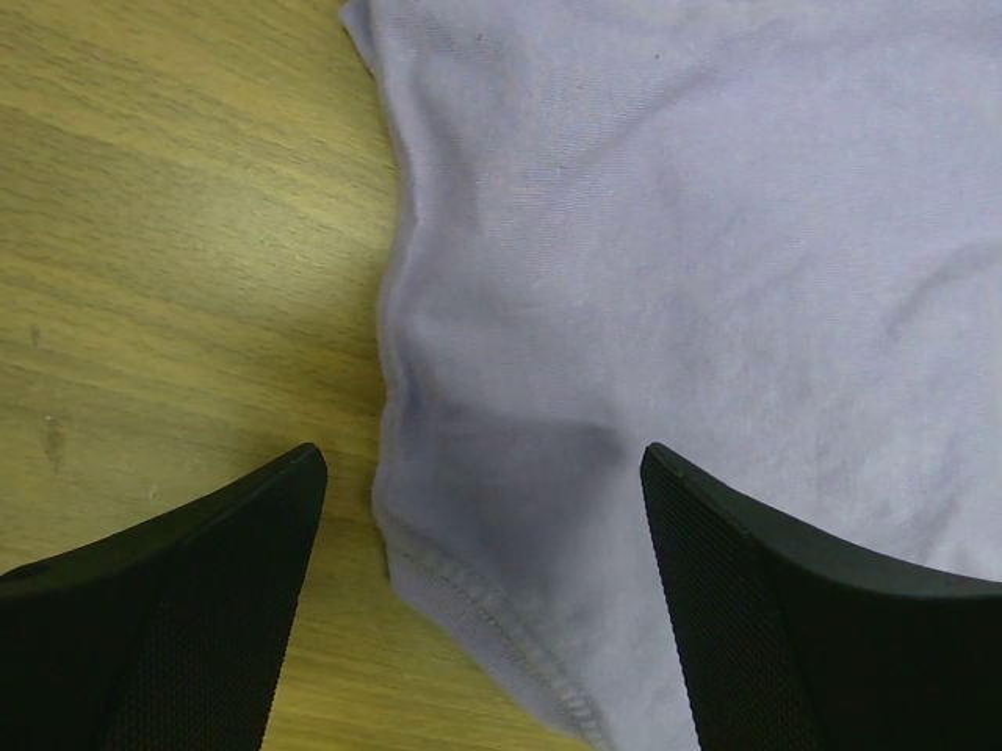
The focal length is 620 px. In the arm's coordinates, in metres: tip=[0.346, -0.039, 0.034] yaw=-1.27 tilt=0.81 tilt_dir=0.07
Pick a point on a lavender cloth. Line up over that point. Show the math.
Lavender cloth: at (700, 226)
Spot straight below the gripper: (473, 454)
Gap right in the image ≈ 0.060 m
Gap up in the image ≈ 0.058 m
Image right, in the arm's axes = (cos(yaw), sin(yaw)) = (cos(-1.27), sin(-1.27)) = (0.296, -0.955)
Image up, in the arm's axes = (-sin(yaw), cos(yaw)) = (0.955, 0.296)
Move = gap right × image right + gap up × image up = 0.060 × (0.296, -0.955) + 0.058 × (0.955, 0.296) = (0.073, -0.040) m
Target = tip + move = (0.346, -0.039) + (0.073, -0.040) = (0.419, -0.079) m
Distance to move = √(0.073² + (-0.040)²) = 0.083 m
Already lined up (within 0.02 m)? 0.083 ≥ 0.02, so no
